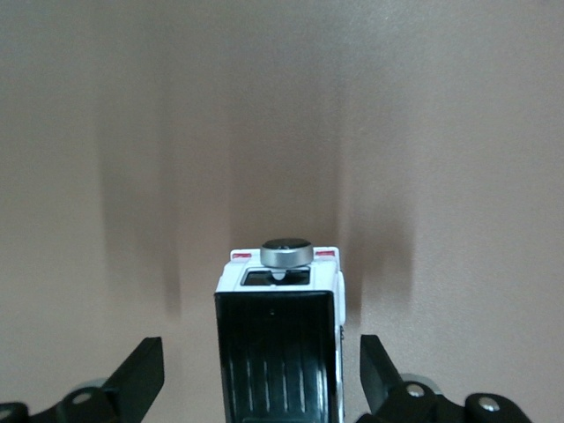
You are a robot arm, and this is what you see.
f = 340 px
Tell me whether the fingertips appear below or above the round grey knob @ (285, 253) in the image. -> Below.
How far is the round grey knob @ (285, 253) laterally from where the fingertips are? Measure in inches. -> Right by 0.4in.
